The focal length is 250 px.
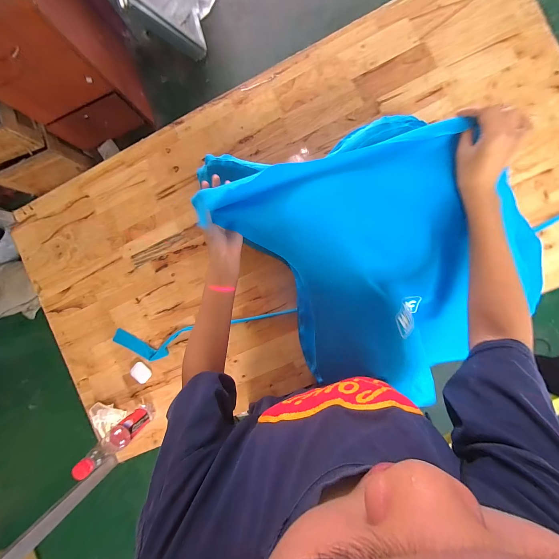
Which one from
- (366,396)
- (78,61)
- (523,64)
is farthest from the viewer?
(78,61)

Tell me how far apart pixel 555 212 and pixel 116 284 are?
112.4 centimetres

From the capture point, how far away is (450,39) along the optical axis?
610 mm

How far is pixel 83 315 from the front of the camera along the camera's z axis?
711mm

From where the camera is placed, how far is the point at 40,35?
96.3 centimetres

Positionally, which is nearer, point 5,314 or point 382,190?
point 382,190

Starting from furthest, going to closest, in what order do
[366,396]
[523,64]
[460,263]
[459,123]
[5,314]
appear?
1. [5,314]
2. [523,64]
3. [460,263]
4. [459,123]
5. [366,396]

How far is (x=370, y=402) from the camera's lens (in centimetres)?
31.9

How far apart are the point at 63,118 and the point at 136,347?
1.483 m

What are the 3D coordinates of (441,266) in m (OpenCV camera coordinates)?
(0.325, -0.027, 0.493)

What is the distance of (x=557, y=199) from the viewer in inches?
22.61

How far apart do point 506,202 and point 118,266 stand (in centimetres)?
94.1

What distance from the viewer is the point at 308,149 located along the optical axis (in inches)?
24.74

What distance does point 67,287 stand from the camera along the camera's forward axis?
714 millimetres

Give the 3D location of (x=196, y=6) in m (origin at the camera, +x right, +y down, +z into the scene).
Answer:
(-0.498, -1.629, 1.467)

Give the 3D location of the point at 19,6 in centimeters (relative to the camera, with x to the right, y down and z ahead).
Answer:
(-92.7, -97.4, 87.8)

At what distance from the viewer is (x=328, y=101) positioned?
623mm

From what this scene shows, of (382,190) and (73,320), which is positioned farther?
(73,320)

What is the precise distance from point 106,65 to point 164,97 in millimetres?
491

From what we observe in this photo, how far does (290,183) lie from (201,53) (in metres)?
1.583

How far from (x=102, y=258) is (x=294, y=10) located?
1.716m

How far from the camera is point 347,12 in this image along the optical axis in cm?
149.4
